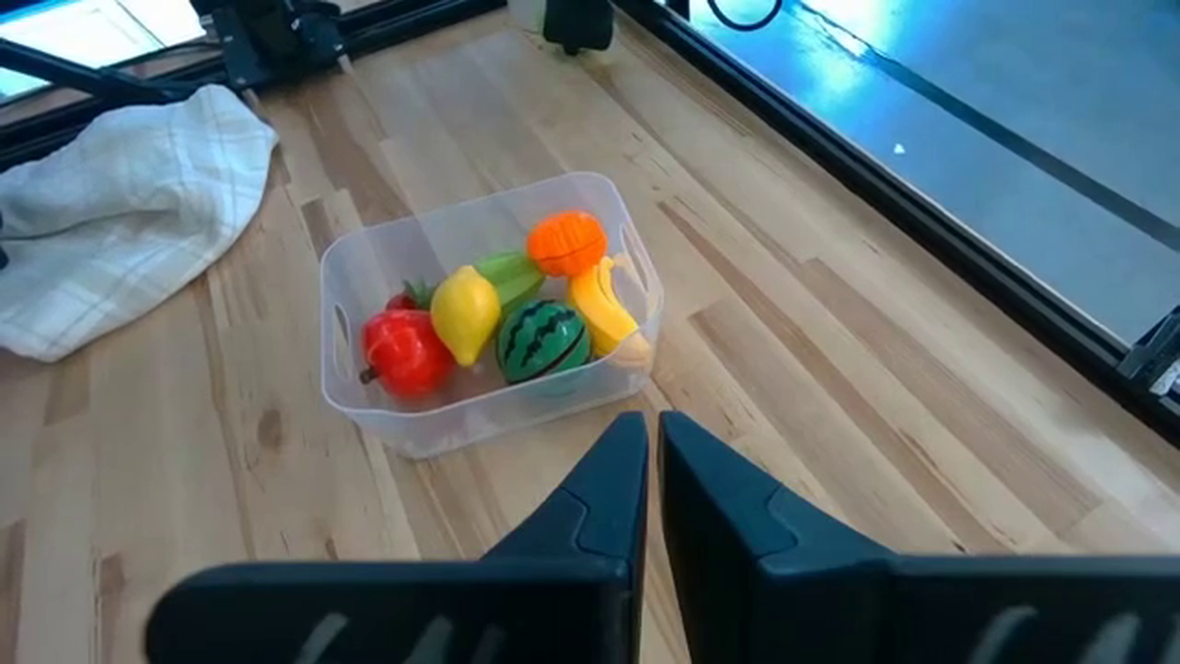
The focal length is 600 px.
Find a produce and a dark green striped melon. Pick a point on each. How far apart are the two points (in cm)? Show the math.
Produce: pixel (566, 238), depth ≈ 39.9 cm
Dark green striped melon: pixel (542, 340), depth ≈ 36.5 cm
Difference across the image ≈ 6.8 cm
Depth difference = 39.9 - 36.5 = 3.4 cm
Distance = √(difference across the image² + depth difference²) = √(6.8² + 3.4²) = 7.6 cm
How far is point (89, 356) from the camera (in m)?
0.46
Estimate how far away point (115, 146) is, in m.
0.55
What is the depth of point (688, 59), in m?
0.64
